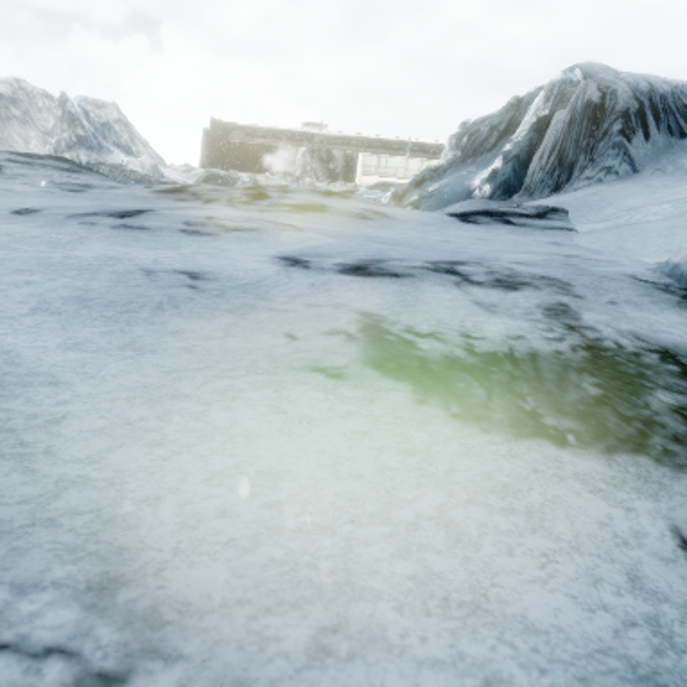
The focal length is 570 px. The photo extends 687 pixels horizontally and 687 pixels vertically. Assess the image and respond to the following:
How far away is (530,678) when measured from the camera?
2.71 feet

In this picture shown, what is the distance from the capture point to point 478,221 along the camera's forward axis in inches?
292

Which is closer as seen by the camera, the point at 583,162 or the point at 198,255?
the point at 198,255

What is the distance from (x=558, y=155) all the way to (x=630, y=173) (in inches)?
77.9

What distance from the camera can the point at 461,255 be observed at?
412 centimetres

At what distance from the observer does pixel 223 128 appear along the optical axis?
49.8m

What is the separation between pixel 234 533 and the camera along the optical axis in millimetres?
966

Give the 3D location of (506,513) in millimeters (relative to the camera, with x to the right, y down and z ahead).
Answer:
(306, 311, 1163)

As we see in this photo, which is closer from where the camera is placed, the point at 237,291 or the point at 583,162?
the point at 237,291

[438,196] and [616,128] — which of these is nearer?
[616,128]

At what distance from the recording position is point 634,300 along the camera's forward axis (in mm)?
2907

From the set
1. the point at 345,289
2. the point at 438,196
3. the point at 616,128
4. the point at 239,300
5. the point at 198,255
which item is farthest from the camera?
the point at 438,196

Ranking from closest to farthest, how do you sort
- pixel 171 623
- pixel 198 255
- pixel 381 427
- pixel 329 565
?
pixel 171 623
pixel 329 565
pixel 381 427
pixel 198 255

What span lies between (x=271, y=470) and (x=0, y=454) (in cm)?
50

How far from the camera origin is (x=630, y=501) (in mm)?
1285

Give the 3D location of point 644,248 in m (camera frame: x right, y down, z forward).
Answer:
(2.59, -0.85, 4.99)

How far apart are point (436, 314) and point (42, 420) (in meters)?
1.35

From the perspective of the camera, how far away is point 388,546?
1007 millimetres

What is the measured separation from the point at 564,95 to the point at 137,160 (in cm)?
2989

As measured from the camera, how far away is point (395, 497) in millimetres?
1138

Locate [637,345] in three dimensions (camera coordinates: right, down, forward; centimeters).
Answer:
(107, -1, 217)

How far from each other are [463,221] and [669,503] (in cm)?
648

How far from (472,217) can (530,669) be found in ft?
23.7
